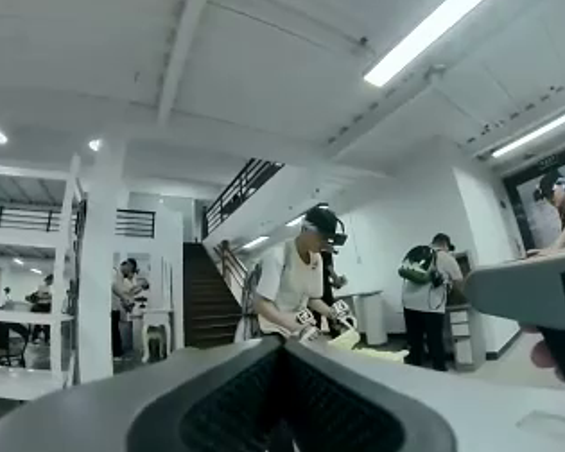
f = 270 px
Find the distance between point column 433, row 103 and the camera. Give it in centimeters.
Looks like 266.1 centimeters.
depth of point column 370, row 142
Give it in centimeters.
Roughly 335.0 centimeters from the viewpoint.
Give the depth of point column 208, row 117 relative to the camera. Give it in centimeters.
Somewhere near 266.5 centimeters.
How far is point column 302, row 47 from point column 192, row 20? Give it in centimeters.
It's about 92.7 centimeters.
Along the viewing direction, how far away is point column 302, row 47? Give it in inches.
Roughly 76.3 inches.
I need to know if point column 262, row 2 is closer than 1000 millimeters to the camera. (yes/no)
No.
